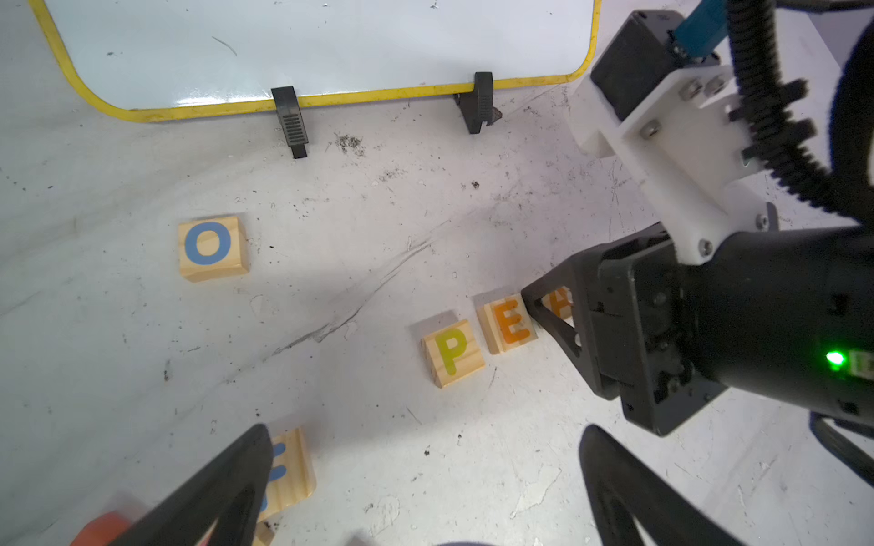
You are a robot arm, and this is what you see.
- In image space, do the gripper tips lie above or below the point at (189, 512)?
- above
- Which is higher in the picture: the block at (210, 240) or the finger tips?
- the block at (210, 240)
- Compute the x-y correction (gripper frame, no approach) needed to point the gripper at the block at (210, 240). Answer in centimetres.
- left by 12.3 cm / up by 2.4 cm
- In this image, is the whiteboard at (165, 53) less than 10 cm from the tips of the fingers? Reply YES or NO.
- NO
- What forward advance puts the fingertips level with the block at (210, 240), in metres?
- ~0.099 m
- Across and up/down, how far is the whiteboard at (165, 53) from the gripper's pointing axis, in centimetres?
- left by 14.8 cm / up by 11.2 cm
